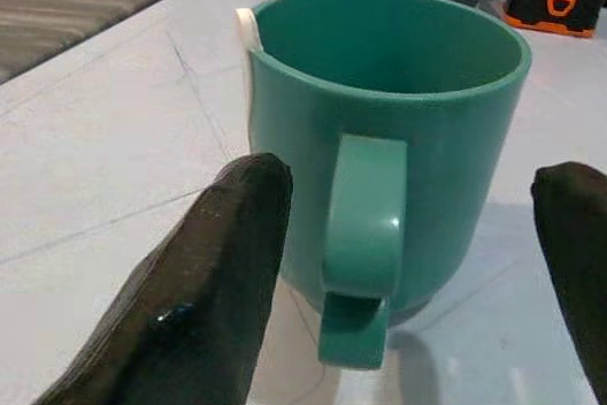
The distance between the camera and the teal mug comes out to 18 cm.
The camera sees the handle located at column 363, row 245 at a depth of 8 cm.
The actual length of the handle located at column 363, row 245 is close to 5 cm.
